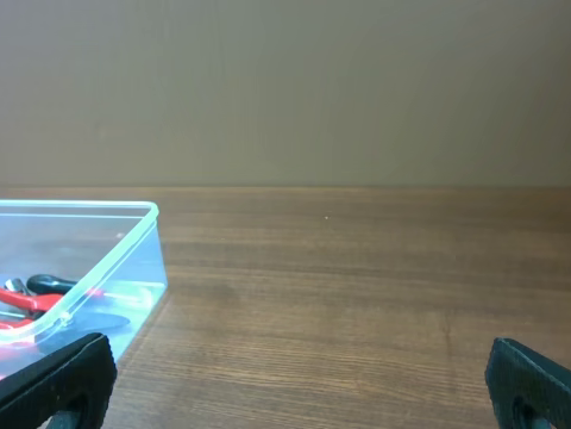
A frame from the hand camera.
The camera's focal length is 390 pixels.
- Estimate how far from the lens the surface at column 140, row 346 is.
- Maybe 362 mm.
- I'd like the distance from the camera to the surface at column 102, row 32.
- About 591 mm.
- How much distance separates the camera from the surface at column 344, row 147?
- About 609 mm.
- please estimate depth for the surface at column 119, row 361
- The camera is 347 mm from the surface at column 119, row 361.
